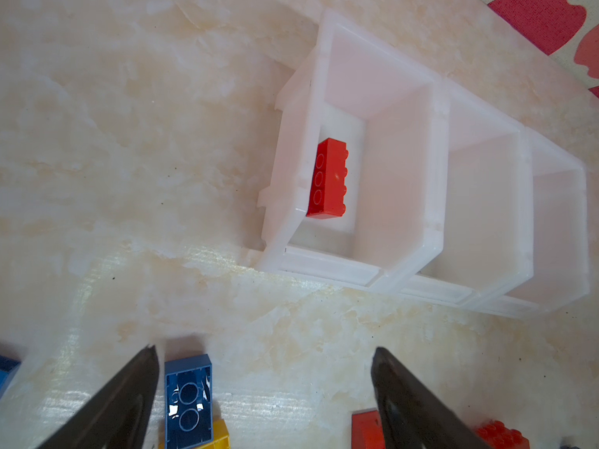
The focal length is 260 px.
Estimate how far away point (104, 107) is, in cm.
19.9
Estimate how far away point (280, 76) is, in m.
0.259
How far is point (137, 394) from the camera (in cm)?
8.0
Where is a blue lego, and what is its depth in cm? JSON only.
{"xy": [188, 373], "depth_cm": 18.3}
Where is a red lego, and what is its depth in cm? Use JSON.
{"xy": [330, 171], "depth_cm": 22.9}
